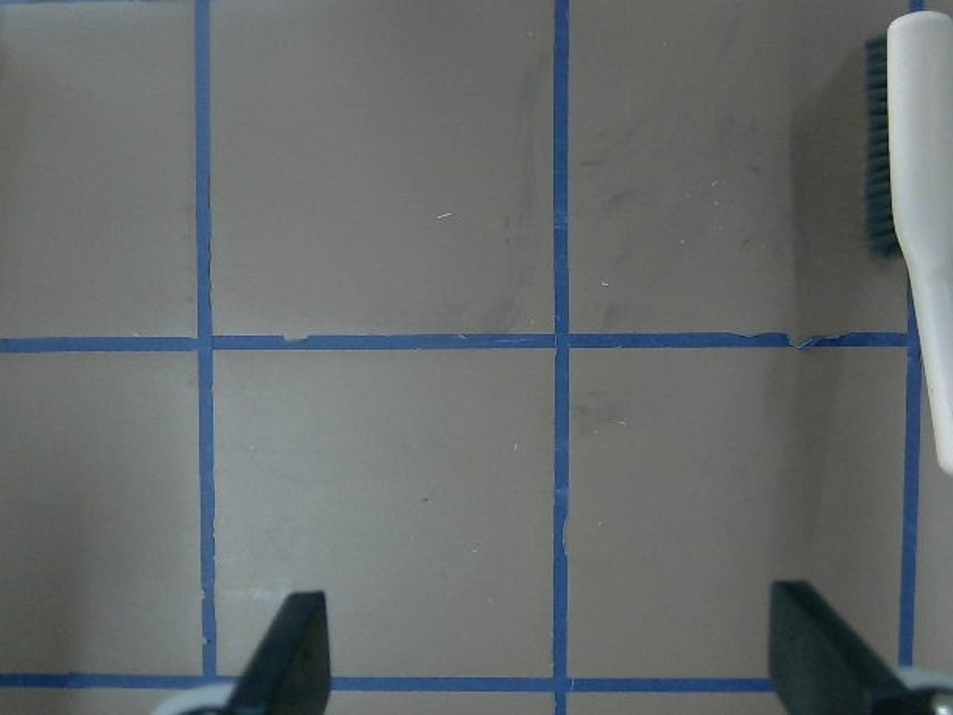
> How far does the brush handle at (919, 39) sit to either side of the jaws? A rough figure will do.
Probably 241 millimetres to the right.
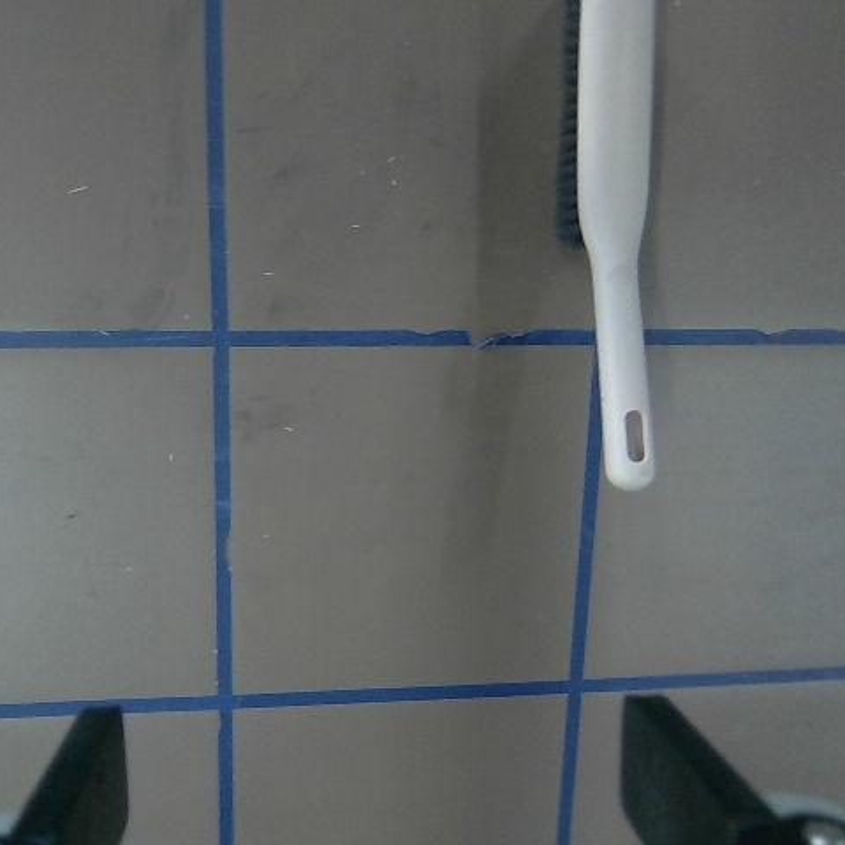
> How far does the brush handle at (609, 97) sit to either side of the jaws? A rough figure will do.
Probably 145 millimetres to the right.
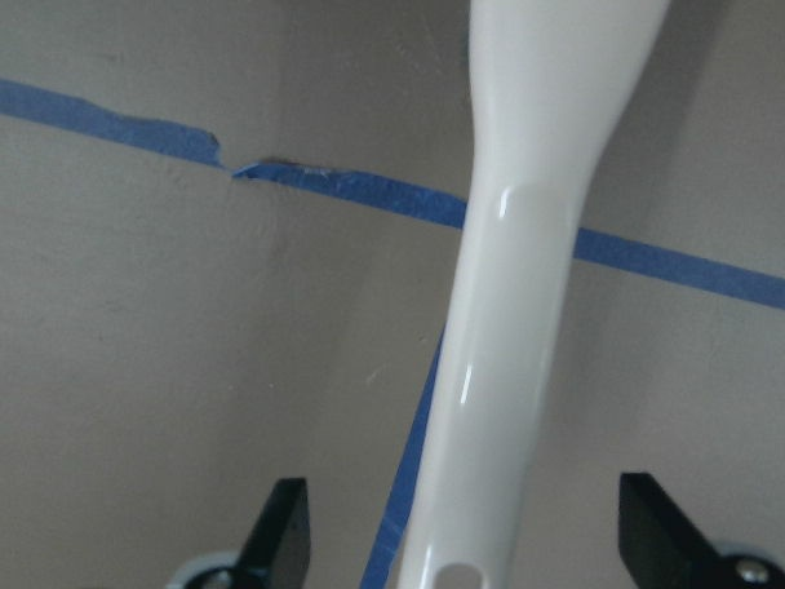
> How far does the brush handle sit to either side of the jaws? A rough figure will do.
Probably 16 millimetres to the right.
